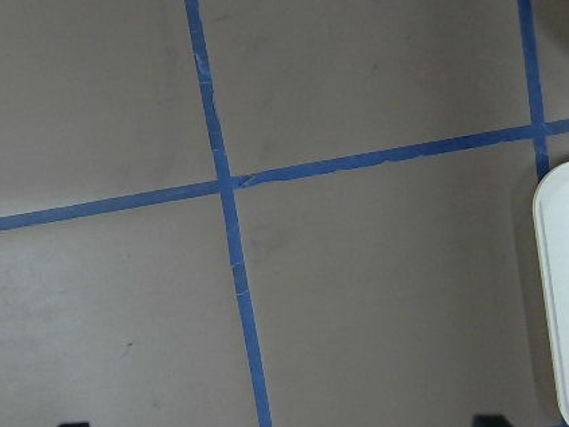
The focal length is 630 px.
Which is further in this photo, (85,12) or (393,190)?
(393,190)

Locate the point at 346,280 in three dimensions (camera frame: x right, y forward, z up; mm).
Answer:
(47, 488, -52)

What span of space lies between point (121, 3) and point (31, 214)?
0.17m

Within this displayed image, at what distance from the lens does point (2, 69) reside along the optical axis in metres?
0.44

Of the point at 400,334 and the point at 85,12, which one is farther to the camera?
the point at 400,334

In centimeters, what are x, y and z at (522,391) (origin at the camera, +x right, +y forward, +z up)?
(18.7, 51.3, -14.0)

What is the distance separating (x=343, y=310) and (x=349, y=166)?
0.366 ft

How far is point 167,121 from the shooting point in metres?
0.46

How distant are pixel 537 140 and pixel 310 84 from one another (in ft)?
0.58

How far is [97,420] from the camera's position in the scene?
1.595 ft

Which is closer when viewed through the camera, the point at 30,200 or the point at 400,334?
the point at 30,200

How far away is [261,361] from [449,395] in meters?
0.15

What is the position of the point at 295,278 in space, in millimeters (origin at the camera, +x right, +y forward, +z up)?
(8, 484, -50)

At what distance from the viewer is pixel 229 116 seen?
0.46 m

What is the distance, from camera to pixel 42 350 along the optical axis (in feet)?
1.56

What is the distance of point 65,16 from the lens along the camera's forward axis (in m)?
0.44

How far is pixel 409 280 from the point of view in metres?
0.49

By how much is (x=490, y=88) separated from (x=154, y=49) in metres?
0.25

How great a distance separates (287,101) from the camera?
464 mm

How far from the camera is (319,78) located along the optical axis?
46.4 cm

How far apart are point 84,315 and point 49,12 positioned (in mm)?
227
